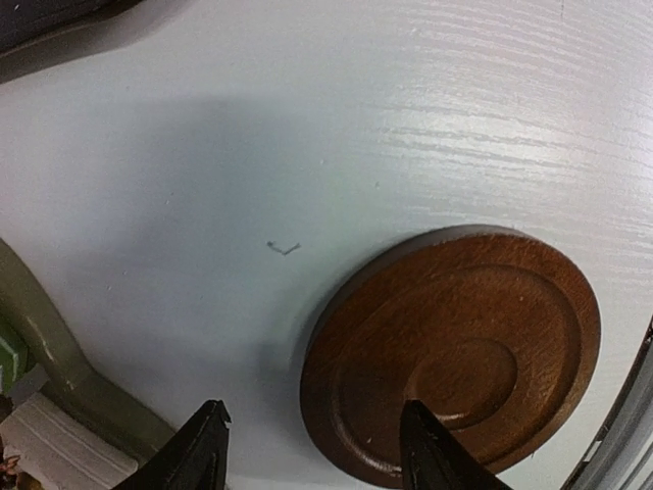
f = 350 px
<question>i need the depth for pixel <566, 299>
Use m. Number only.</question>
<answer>0.089</answer>
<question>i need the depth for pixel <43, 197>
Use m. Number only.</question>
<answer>0.101</answer>
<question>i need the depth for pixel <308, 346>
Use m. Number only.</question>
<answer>0.105</answer>
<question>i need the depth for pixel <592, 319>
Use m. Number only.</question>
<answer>0.090</answer>
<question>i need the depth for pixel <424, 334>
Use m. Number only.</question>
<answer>0.097</answer>
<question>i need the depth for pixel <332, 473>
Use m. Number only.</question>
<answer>0.124</answer>
